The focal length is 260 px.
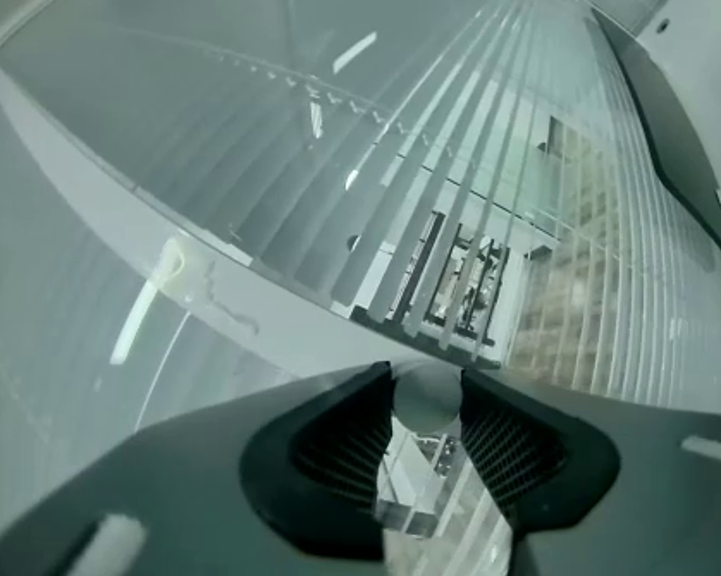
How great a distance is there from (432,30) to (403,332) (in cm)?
34.7

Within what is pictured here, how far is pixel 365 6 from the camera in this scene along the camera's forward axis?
219 millimetres

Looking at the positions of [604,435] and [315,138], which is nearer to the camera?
[604,435]

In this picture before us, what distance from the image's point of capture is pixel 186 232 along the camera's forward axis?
0.437ft

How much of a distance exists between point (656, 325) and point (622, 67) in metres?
0.409

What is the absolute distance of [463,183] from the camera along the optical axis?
173 millimetres

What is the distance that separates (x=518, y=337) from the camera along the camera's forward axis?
151 mm

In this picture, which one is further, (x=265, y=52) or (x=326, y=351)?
(x=265, y=52)

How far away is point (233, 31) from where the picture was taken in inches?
7.92

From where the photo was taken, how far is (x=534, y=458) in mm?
52

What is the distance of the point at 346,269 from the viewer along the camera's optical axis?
159mm

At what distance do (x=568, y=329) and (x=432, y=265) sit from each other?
0.112m

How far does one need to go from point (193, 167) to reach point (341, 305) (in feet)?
0.486

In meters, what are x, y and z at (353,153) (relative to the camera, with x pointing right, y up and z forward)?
(-0.008, 0.097, 0.175)

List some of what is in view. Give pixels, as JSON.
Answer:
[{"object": "clear tilt wand", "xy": [427, 401]}]

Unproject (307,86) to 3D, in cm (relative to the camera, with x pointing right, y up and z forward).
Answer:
(-5.5, 16.9, 18.7)

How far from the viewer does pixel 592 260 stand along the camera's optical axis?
161 mm
